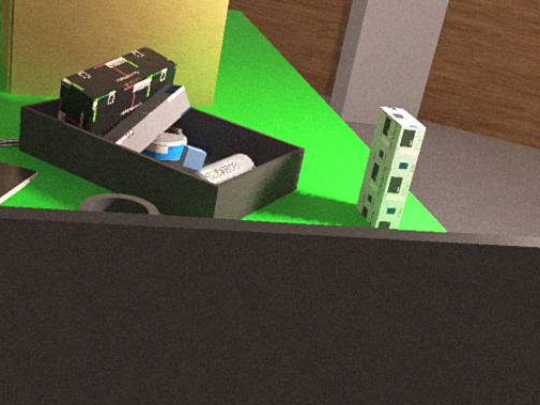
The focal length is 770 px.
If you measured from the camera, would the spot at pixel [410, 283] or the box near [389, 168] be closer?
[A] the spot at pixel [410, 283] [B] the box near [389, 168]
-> [A] the spot at pixel [410, 283]
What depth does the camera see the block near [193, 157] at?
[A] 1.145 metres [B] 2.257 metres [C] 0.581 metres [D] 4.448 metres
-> [A] 1.145 metres
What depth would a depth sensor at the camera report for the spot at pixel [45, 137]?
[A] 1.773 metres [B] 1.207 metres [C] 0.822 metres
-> [B] 1.207 metres
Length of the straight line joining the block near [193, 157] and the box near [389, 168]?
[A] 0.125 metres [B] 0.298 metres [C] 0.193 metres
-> [B] 0.298 metres
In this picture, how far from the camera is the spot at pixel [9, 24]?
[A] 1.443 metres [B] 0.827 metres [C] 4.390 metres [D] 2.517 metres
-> [A] 1.443 metres
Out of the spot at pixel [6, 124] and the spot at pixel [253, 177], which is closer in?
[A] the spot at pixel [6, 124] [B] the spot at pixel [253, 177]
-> [B] the spot at pixel [253, 177]
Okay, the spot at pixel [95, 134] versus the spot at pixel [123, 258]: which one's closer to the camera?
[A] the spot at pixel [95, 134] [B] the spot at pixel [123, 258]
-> [B] the spot at pixel [123, 258]
